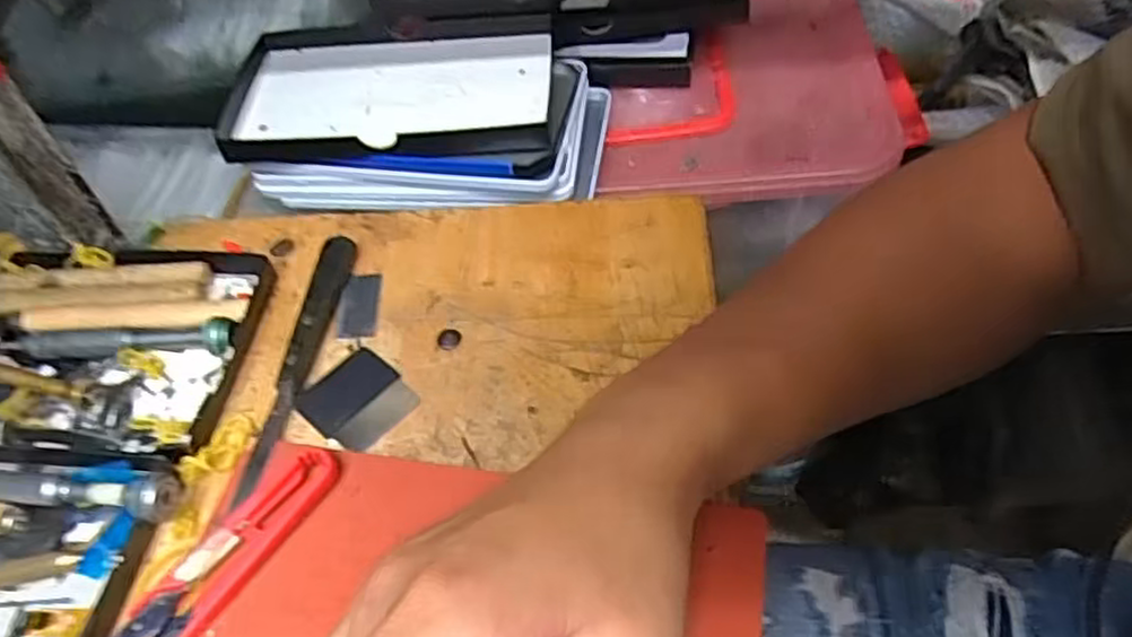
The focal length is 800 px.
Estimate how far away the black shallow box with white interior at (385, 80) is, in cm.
45.7
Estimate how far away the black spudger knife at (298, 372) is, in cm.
34.5
